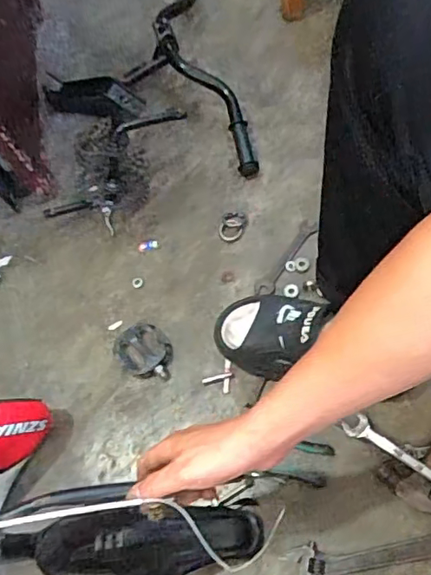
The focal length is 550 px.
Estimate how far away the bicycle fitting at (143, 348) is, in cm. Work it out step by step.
Edges: (113, 350), (173, 350)
Real size ~ 8.9 cm
Size in the image = 173 - 113 = 60 px
Depth = focal length * real size / size in the image = 550 * 8.9 / 60 = 81.6 cm
